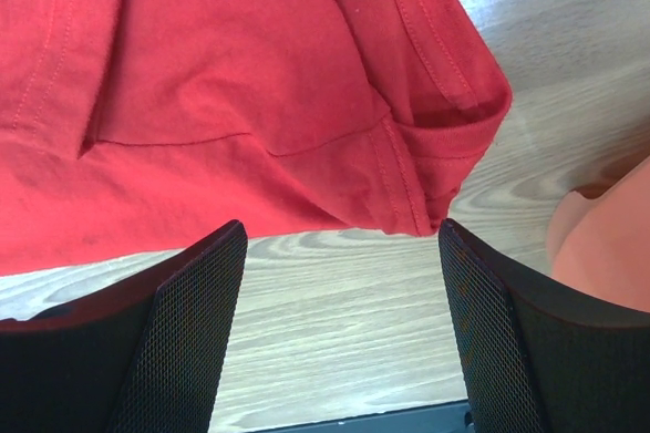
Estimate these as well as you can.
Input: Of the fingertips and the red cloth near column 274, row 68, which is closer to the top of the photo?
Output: the red cloth near column 274, row 68
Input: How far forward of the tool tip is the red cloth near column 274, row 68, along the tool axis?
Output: 53 millimetres
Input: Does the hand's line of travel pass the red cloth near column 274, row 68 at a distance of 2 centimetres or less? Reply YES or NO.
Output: NO
